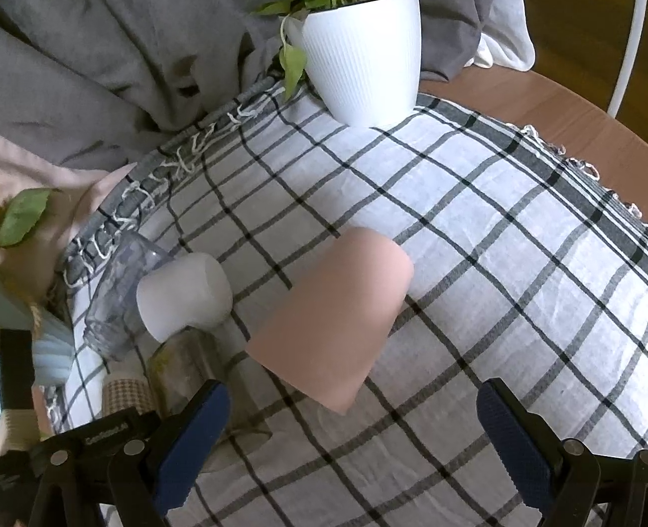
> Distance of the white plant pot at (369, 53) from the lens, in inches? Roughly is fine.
The white plant pot at (369, 53) sits about 9 inches away.
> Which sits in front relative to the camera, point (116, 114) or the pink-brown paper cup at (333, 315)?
The pink-brown paper cup at (333, 315) is closest.
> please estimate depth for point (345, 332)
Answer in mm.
It's about 164 millimetres away.
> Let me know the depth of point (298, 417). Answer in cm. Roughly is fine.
20 centimetres.
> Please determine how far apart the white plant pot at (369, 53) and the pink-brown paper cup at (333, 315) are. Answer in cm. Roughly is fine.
Best guess: 24 centimetres.
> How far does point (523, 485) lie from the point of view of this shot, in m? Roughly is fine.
0.06 metres from the camera.
